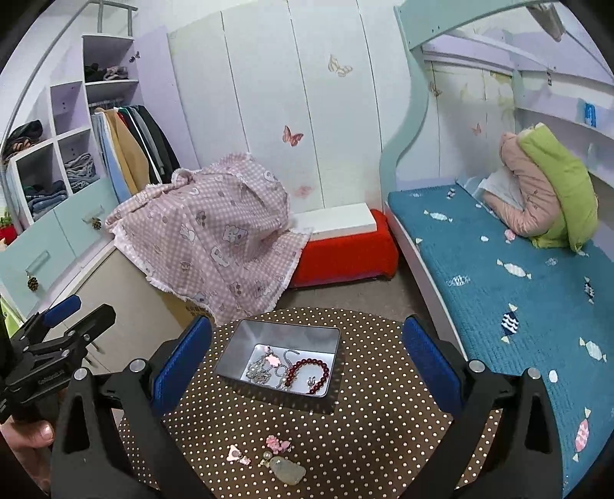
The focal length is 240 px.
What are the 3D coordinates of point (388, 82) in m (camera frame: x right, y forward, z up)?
(0.475, 1.056, 0.969)

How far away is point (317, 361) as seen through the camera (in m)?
0.31

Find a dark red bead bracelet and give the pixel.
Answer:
[307,374]

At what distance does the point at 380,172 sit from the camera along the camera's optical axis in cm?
135.6

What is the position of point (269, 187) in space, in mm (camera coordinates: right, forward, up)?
(-184, 1154, 315)

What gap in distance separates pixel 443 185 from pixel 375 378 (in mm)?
1502

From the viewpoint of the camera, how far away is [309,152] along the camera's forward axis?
1334 mm

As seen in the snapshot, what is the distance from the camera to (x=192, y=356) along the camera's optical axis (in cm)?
8.5

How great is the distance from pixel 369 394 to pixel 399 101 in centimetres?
143.8

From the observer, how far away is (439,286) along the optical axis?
0.75 meters

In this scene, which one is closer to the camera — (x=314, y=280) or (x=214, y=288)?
(x=214, y=288)

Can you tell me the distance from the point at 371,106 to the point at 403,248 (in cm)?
83.1

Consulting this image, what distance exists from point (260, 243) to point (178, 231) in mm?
487

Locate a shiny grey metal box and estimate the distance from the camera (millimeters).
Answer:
(281, 358), 327 millimeters

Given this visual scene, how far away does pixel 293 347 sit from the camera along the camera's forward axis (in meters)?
0.33

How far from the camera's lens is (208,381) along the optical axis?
30.7cm

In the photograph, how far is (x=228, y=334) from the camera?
38.5 centimetres

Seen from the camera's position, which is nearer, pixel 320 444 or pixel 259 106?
pixel 320 444
